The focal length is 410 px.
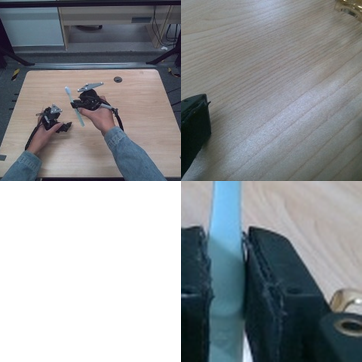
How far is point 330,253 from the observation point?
0.30 m

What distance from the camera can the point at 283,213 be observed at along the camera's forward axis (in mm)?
315

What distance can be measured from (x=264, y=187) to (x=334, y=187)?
0.05m

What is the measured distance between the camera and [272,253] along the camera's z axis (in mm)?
95

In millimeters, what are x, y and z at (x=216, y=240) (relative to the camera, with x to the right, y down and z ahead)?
(-14, -8, 103)

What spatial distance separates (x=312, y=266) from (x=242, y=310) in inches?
7.57

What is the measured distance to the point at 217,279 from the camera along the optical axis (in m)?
0.10

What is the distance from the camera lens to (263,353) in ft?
0.29

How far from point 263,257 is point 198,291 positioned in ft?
0.07

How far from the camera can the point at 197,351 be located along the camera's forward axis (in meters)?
0.08

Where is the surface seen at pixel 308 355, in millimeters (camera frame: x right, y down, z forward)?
(6, 16, 82)

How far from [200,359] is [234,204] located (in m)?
0.04

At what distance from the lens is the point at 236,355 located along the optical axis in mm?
106

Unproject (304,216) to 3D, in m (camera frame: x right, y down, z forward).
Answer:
(0.023, -0.042, 0.314)

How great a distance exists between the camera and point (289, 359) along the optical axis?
0.08 metres

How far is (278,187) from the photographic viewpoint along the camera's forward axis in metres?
0.33
